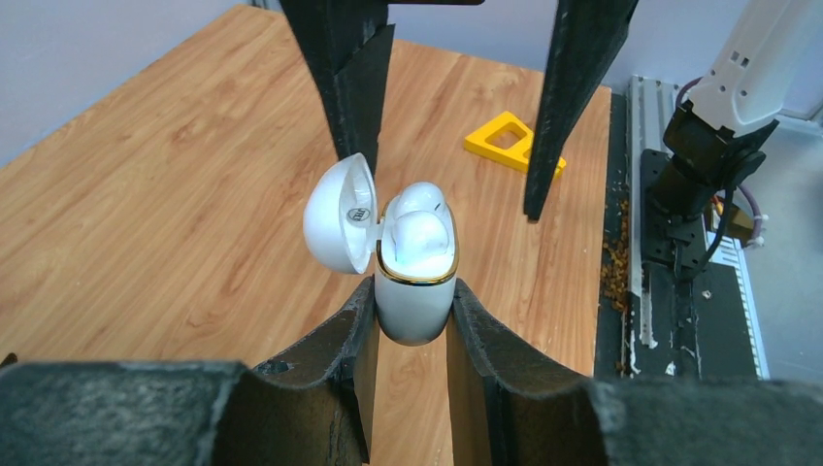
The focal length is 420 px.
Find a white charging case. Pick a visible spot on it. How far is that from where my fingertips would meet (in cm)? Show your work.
Where the fingertips would meet: pixel (415, 286), depth ≈ 14.9 cm
White charging case: pixel (412, 237), depth ≈ 10.9 cm
Ahead = object depth − fingertip depth = 10.9 − 14.9 = -4.0 cm
Right of the fingertips ≈ 0.0 cm
Down from the fingertips ≈ -1.7 cm
Total distance = √(ahead² + right² + down²) = √((-4.0)² + 0.0² + (-1.7)²) = 4.3 cm
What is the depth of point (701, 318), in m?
0.43
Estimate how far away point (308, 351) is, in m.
0.08
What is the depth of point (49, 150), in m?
0.52
